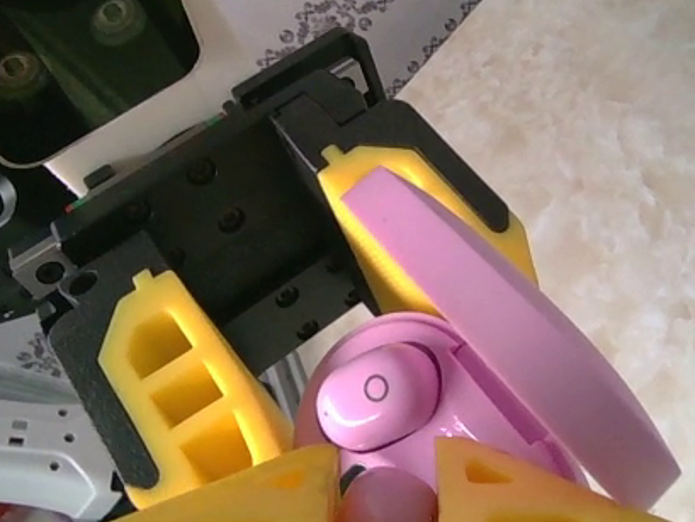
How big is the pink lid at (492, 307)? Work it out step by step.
Actual span ~ 5.2 cm
Edges: (365, 175), (667, 488)
Span in pixels = sqrt((667 - 365)**2 + (488 - 175)**2) = 435 px
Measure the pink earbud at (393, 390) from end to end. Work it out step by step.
Actual span ~ 2.1 cm
Edges: (322, 426), (436, 369)
Span in pixels = sqrt((436 - 322)**2 + (426 - 369)**2) = 127 px
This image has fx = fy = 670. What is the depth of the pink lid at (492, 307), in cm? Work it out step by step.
Depth = focal length * actual span / span in pixels = 670 * 5.2 / 435 = 8.0 cm
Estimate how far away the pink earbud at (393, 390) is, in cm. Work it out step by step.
Depth = focal length * actual span / span in pixels = 670 * 2.1 / 127 = 11.1 cm
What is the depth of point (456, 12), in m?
0.72
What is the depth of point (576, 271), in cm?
44.5
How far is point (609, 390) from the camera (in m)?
0.08
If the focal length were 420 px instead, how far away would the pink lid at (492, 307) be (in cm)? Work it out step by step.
Depth = focal length * actual span / span in pixels = 420 * 5.2 / 435 = 5.0 cm
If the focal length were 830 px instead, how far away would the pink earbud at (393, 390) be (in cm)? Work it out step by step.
Depth = focal length * actual span / span in pixels = 830 * 2.1 / 127 = 13.7 cm
